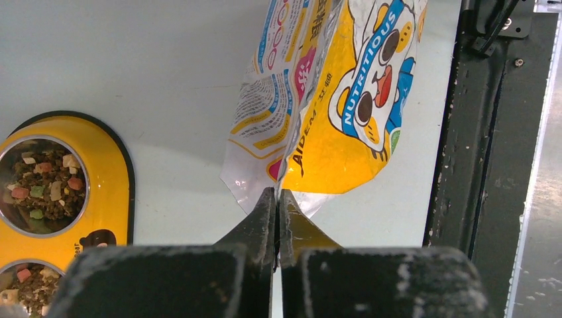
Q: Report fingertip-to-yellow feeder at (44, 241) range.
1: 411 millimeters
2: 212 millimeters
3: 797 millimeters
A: 1
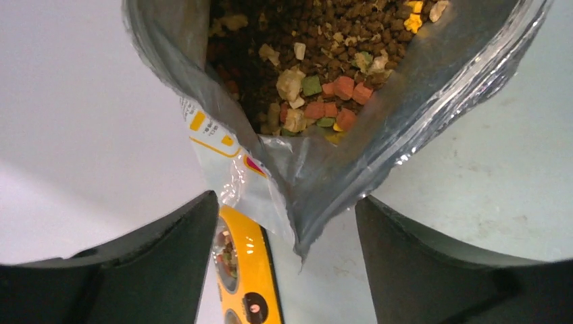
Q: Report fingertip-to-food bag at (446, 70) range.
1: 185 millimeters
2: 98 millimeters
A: 2
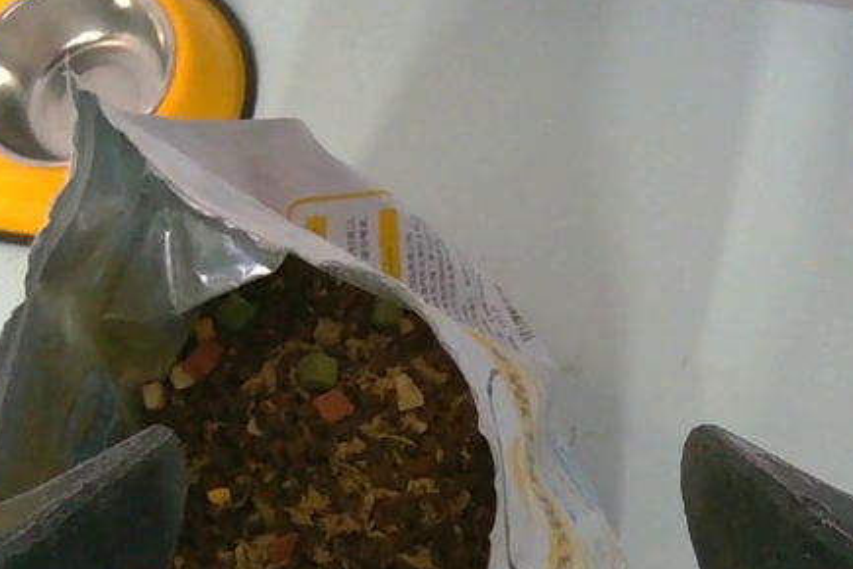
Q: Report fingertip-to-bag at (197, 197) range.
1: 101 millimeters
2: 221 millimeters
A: 1
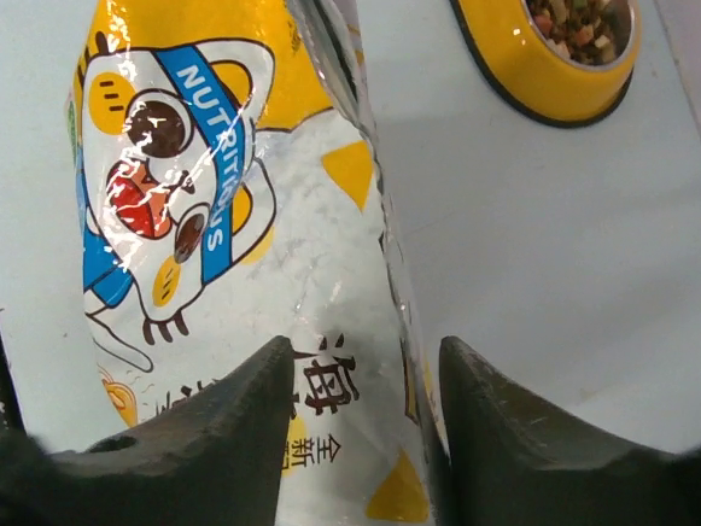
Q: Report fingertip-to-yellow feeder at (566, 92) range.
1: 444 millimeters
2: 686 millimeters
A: 1
